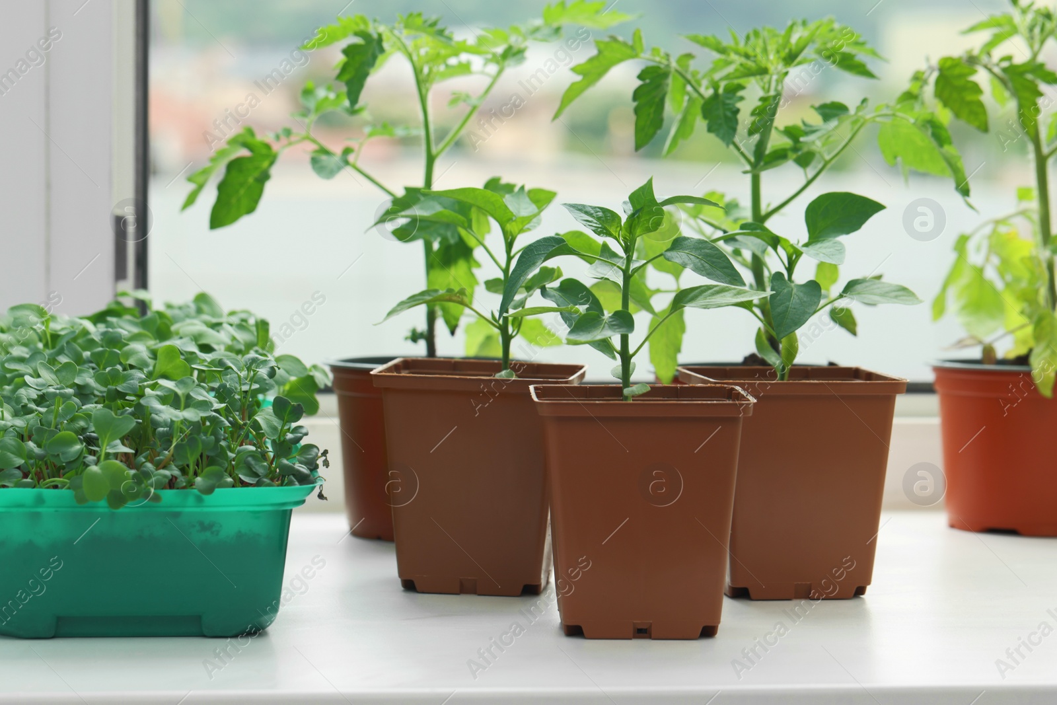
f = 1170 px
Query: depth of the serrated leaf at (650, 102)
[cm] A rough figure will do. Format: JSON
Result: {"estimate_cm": 58}
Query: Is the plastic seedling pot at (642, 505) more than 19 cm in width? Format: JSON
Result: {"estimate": false}
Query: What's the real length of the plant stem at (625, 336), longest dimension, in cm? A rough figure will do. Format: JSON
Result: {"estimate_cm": 6}
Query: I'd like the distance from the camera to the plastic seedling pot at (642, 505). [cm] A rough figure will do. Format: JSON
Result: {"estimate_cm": 46}
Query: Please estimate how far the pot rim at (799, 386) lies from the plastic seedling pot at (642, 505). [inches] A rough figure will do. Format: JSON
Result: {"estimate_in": 4}
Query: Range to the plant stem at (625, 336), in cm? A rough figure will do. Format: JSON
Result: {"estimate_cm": 48}
